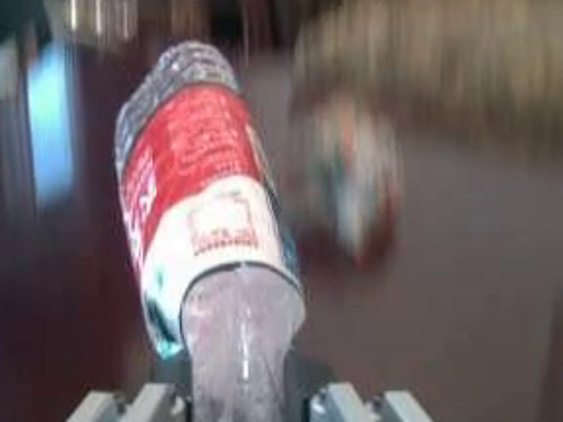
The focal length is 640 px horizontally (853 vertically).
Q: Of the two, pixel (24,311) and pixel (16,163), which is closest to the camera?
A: Pixel (24,311).
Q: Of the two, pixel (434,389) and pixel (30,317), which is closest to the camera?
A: Pixel (434,389).
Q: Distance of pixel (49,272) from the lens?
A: 47.2cm.
